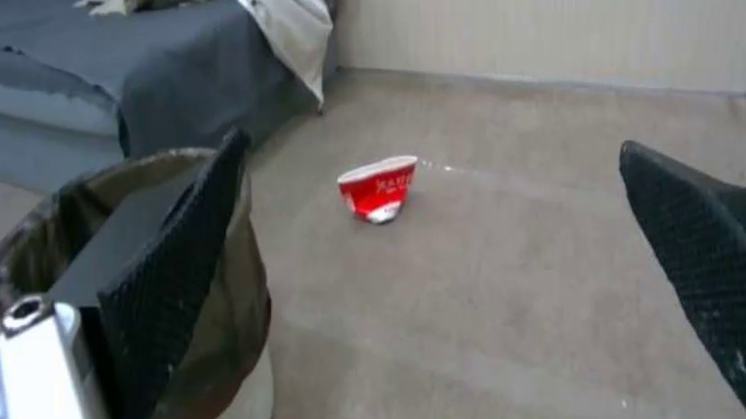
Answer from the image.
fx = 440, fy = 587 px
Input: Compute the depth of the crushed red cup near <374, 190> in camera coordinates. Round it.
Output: 85 cm
